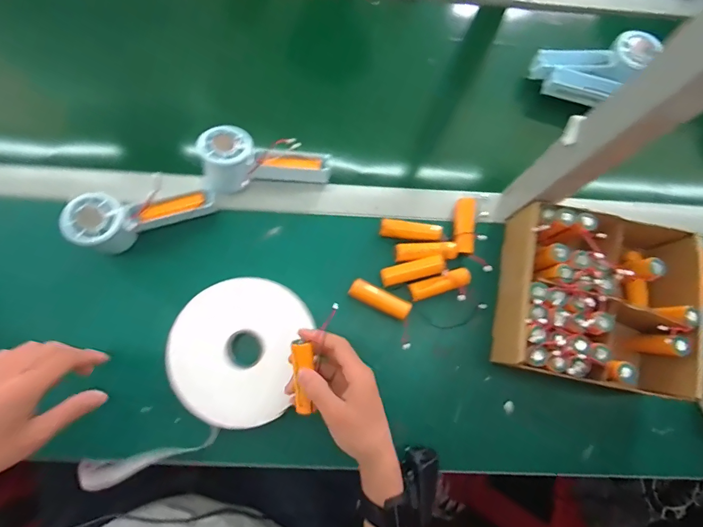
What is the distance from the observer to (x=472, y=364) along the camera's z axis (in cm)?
45.8

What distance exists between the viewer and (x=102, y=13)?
4.626 feet

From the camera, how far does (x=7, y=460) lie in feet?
1.010

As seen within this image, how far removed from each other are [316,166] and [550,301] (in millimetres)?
308

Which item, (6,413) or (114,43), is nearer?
(6,413)

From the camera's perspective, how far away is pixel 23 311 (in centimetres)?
47.8

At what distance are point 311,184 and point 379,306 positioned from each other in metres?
0.179

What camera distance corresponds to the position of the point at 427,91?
3.359 ft

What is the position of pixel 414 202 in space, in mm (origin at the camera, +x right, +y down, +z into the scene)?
(82, -79, 496)

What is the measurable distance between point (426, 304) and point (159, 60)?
1.607m

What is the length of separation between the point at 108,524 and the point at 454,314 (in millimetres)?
478

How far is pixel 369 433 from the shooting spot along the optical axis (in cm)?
35.2

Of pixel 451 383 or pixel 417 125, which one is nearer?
pixel 451 383

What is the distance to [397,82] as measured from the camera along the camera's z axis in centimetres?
102.0

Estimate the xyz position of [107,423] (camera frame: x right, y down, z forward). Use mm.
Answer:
(-272, 178, 427)

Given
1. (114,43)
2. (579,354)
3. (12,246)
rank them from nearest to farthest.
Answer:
(579,354) → (12,246) → (114,43)

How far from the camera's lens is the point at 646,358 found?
45.4cm

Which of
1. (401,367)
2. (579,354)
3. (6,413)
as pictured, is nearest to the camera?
(6,413)

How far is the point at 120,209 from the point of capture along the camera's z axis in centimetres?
42.7

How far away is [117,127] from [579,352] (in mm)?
2146

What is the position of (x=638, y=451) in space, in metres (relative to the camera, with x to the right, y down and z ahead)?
(0.344, 0.226, 0.459)

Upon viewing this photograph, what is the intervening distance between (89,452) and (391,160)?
97.6 centimetres

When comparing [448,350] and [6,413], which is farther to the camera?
[448,350]
